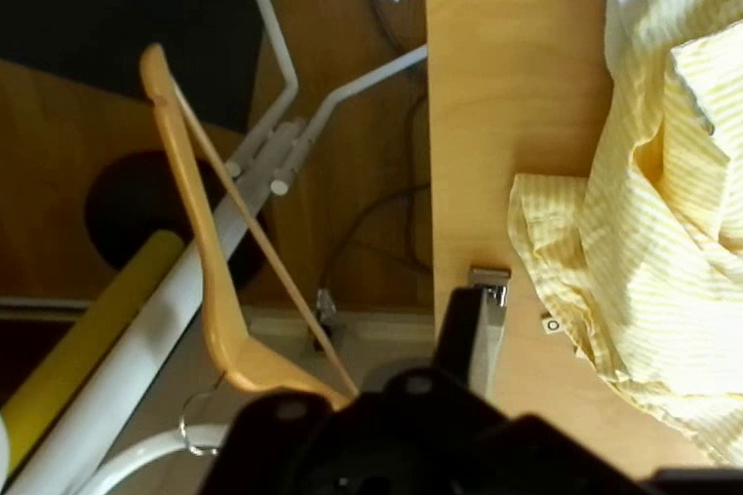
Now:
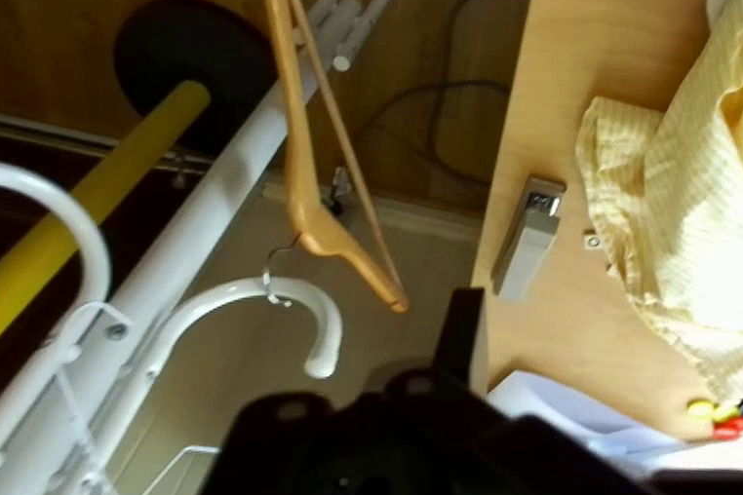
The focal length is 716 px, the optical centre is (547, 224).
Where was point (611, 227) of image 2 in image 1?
[567, 306]
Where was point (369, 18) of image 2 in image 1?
[307, 138]
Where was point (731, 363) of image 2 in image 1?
[729, 430]
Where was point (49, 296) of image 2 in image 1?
hidden
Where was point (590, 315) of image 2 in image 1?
[570, 402]
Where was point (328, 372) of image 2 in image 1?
out of view
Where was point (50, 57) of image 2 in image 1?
[24, 231]
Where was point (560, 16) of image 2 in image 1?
[461, 99]
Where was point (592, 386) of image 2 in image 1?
hidden
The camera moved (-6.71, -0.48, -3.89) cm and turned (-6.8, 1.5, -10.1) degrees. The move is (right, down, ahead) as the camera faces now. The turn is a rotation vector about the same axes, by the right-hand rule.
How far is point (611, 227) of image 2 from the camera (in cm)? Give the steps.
In image 1: (567, 306)
Lens distortion: small
Without the rotation = (567, 306) rotated by (6.8, -1.5, 10.1) degrees = (541, 222)
Shift in x = 541 - 611 = -70 px
Pixels from centre = 541 - 547 = -6 px
Depth = (focal length * move right - pixels from centre * move ahead) / shift = (716 * (-6.71) - (-6) * (-3.89)) / (-70) = (-4804.36 - 23.34) / (-70) = -4827.7 / (-70) = 69.0 cm
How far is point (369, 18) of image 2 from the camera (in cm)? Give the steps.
In image 1: (307, 138)
Lens distortion: small
Without the rotation = (307, 138) rotated by (6.8, -1.5, 10.1) degrees = (307, 5)
Shift in x = 307 - 369 = -62 px
Pixels from centre = 307 - 547 = -240 px
Depth = (focal length * move right - pixels from centre * move ahead) / shift = (716 * (-6.71) - (-240) * (-3.89)) / (-62) = (-4804.36 - 933.6) / (-62) = -5737.96 / (-62) = 92.5 cm
